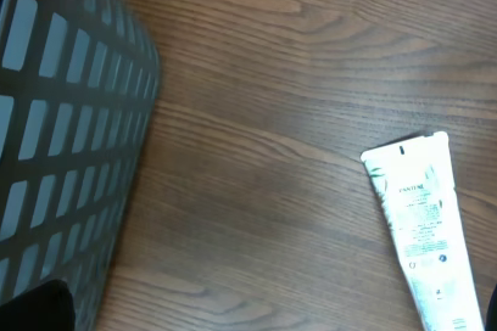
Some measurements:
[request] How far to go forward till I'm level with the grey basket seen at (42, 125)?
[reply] approximately 0.090 metres
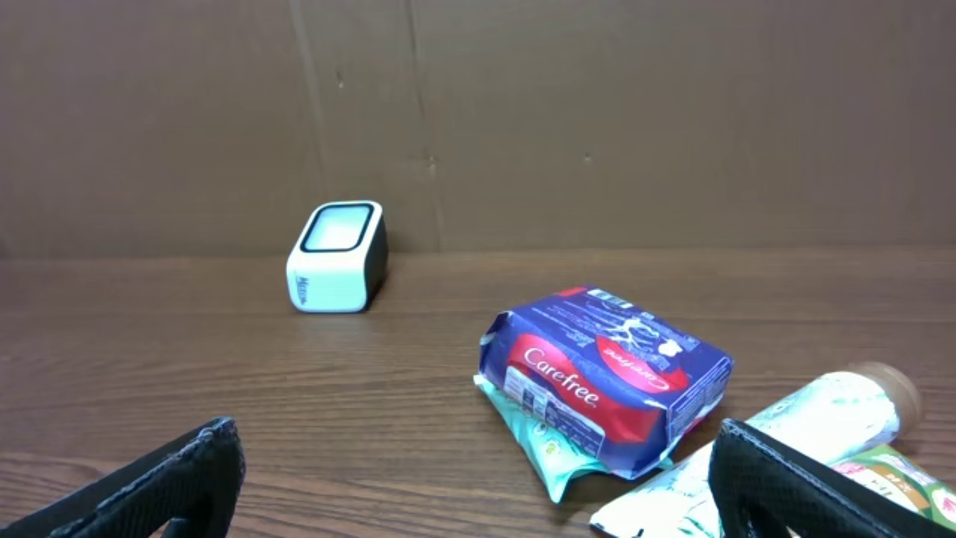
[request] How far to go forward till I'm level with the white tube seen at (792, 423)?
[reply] approximately 0.146 metres
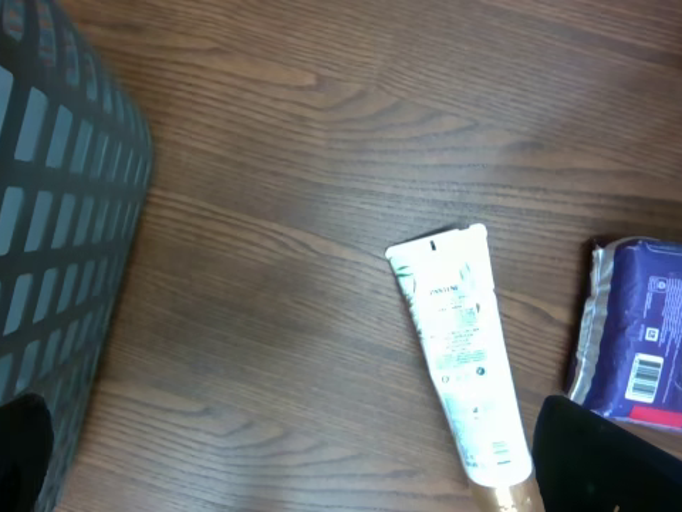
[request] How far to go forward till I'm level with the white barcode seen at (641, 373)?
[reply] approximately 0.179 metres
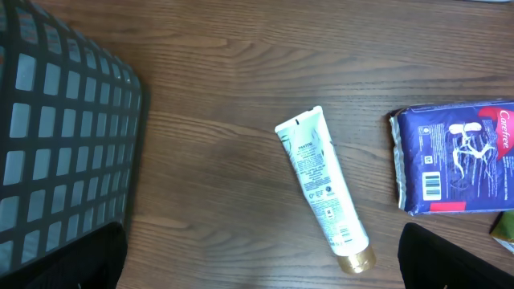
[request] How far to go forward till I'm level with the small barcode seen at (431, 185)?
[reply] approximately 0.178 metres
